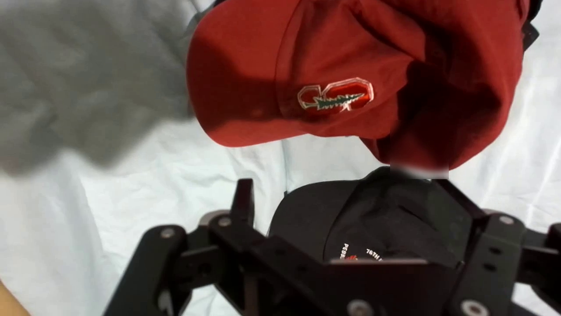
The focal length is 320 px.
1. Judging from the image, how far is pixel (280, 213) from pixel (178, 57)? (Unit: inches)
Around 8.1 in
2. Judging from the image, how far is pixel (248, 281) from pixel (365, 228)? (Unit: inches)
Around 11.5 in
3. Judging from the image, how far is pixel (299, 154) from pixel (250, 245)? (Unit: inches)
Around 10.6 in
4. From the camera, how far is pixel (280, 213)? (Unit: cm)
Around 38.4 cm
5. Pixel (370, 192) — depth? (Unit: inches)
Around 14.5 in
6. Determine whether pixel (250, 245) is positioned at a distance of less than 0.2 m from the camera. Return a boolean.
True
